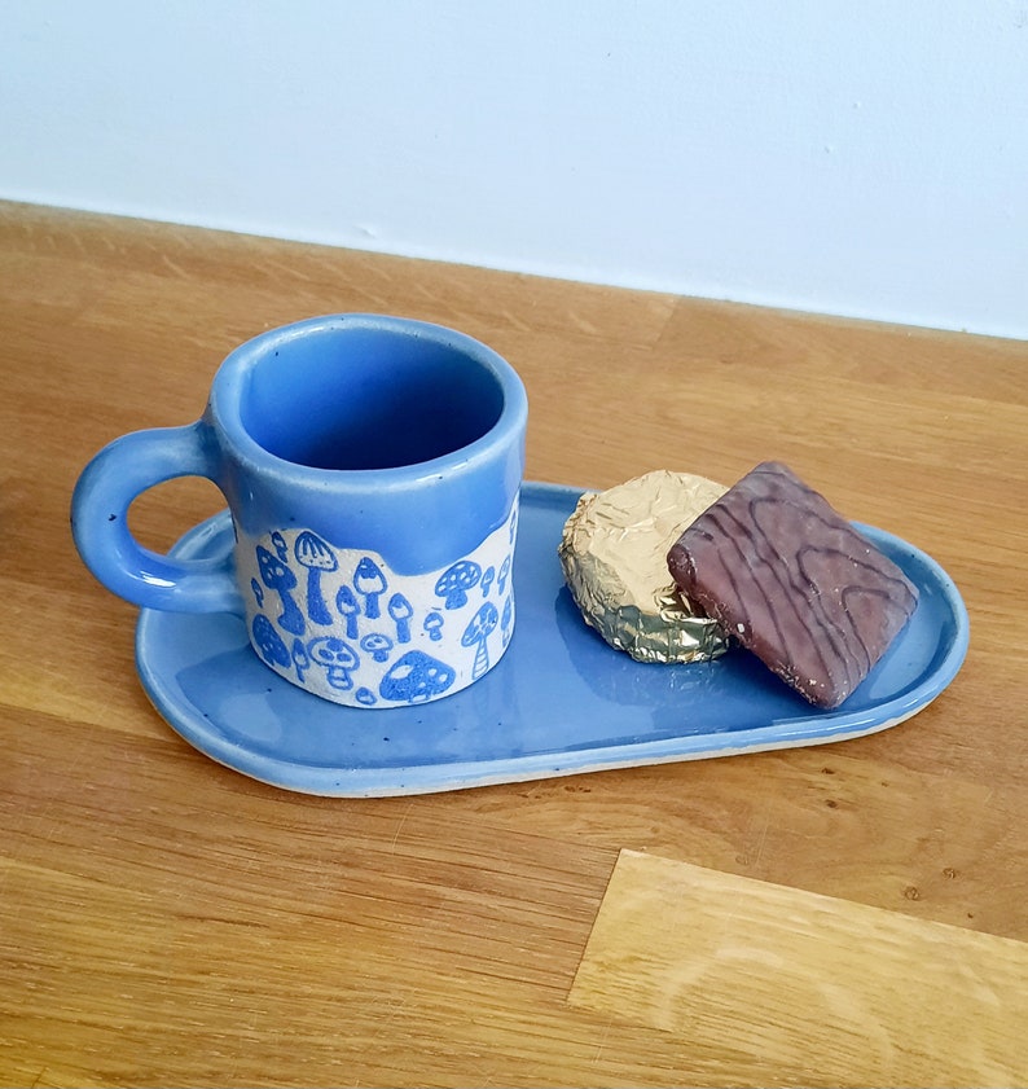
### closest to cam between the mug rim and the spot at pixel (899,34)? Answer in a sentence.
In the depth comparison of the mug rim and the spot at pixel (899,34), the closer one is the mug rim.

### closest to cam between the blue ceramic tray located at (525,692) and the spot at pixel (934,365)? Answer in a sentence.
In the depth comparison of the blue ceramic tray located at (525,692) and the spot at pixel (934,365), the closer one is the blue ceramic tray located at (525,692).

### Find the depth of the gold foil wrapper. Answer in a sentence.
From the lens, the gold foil wrapper is about 58.0 centimeters away.

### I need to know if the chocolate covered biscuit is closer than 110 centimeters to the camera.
yes

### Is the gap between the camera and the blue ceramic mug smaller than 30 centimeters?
no

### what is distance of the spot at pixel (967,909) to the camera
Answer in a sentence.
Looking through the camera, the spot at pixel (967,909) is about 52.9 centimeters away.

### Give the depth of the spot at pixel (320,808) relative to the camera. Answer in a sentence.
The scene depth at the spot at pixel (320,808) is 55.1 centimeters.

